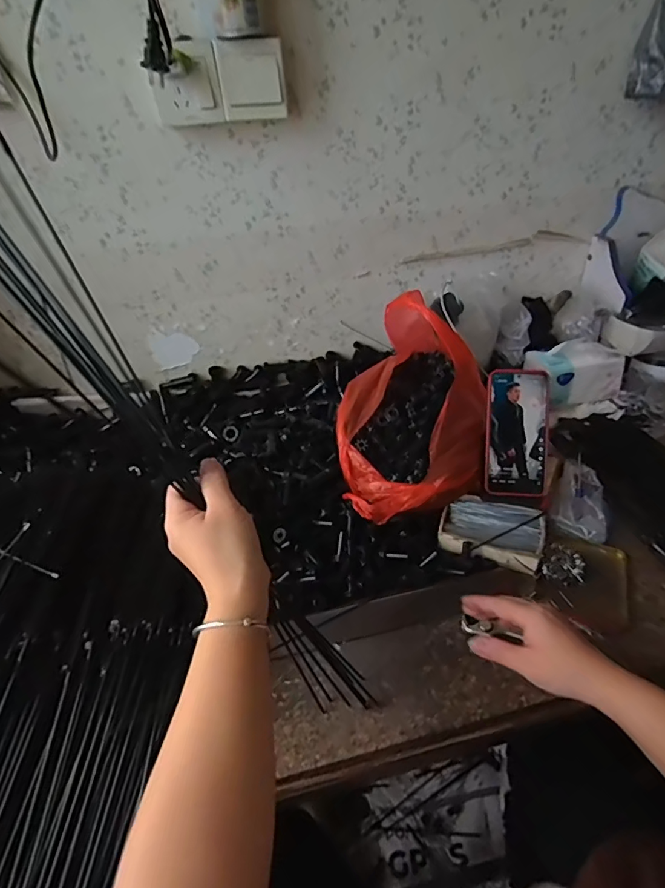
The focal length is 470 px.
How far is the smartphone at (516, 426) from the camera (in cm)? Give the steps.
Edges: (520, 369), (515, 497)
True span across the view ≈ 16.9 cm
Span in pixels = √((520 − 515)² + (497 − 369)²) = 128 px
Distance = focal length × true span / span in pixels = 470 × 16.9 / 128 = 62.1 cm
